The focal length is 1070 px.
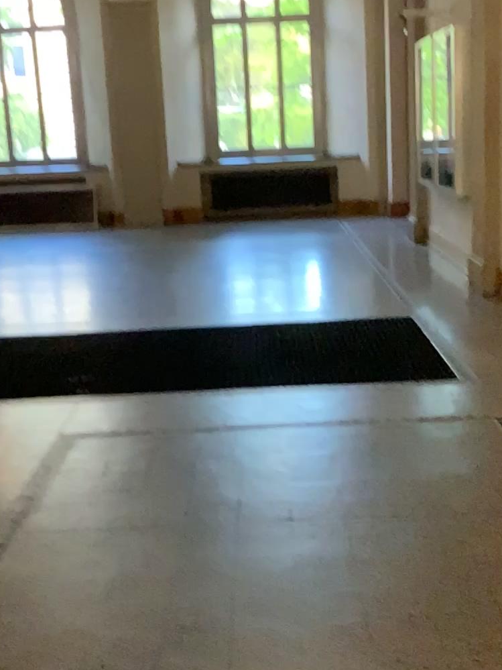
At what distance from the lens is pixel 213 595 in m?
3.36

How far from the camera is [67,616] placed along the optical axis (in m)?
3.26

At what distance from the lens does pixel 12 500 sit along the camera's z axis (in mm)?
4295

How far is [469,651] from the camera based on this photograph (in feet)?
9.58

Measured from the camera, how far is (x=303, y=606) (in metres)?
3.26

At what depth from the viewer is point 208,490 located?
431cm
